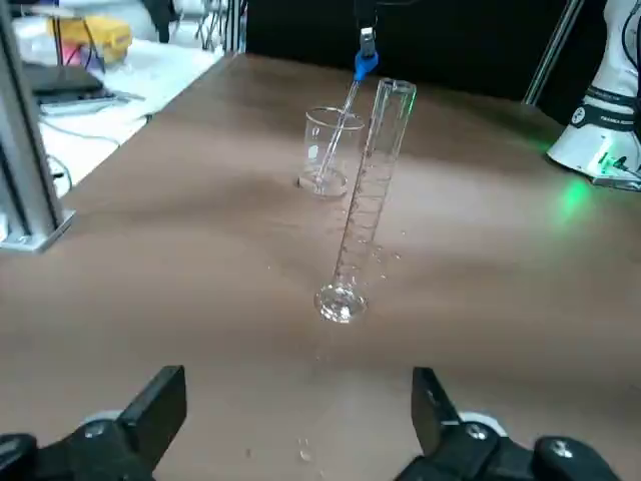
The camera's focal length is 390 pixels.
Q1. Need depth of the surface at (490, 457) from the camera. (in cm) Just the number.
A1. 8.7

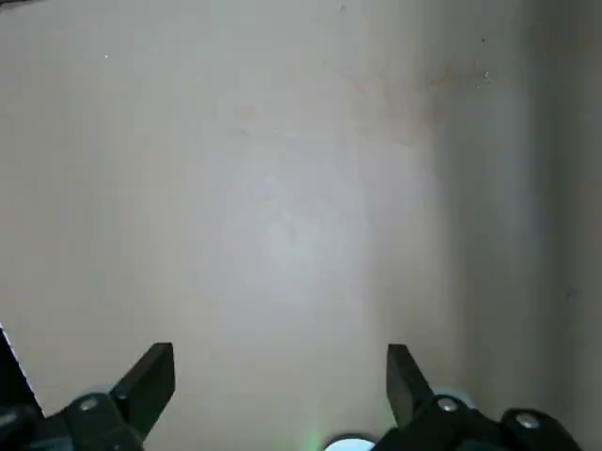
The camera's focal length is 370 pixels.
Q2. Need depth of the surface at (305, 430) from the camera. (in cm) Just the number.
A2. 70.7

